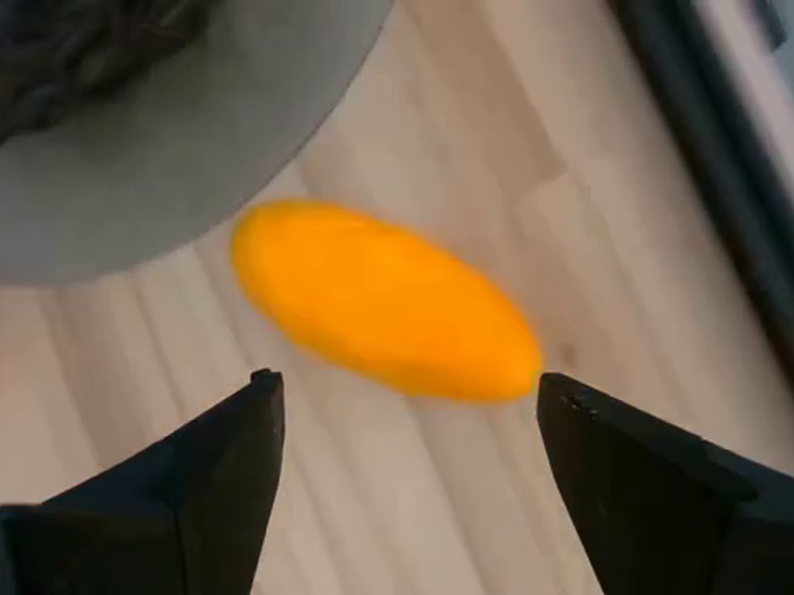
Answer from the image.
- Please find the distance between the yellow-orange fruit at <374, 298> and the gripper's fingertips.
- About 63mm.
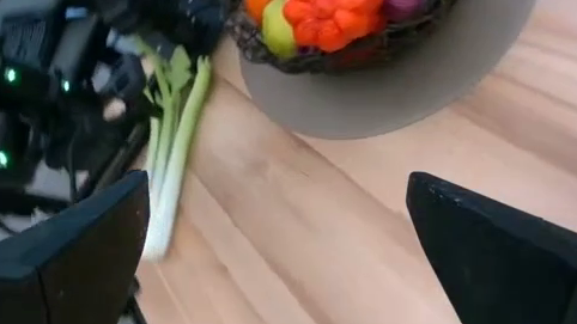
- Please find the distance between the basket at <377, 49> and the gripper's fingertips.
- About 288mm.
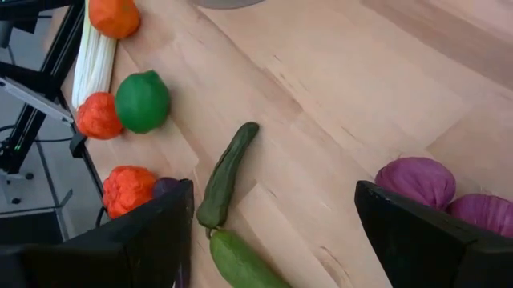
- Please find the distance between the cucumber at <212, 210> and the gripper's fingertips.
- About 194mm.
